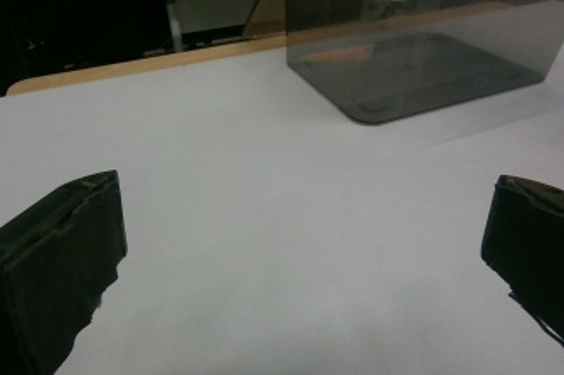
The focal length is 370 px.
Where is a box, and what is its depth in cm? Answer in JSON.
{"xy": [411, 42], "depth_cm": 26.9}
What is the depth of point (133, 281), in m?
0.196
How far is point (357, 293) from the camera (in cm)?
18.6
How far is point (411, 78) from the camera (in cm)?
29.0
